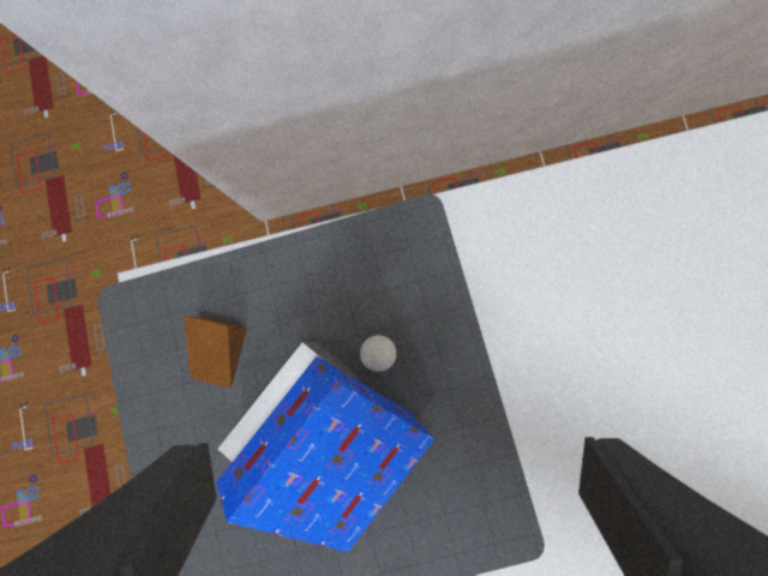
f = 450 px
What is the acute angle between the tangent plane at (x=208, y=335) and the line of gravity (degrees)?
around 53°
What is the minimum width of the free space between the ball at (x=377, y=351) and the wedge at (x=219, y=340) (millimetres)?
around 140 mm
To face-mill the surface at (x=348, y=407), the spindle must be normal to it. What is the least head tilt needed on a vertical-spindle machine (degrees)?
around 44°
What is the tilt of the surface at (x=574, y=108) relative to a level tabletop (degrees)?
around 90°
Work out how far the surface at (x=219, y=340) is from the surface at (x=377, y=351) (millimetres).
around 174 mm
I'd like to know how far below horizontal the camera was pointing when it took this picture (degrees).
around 82°
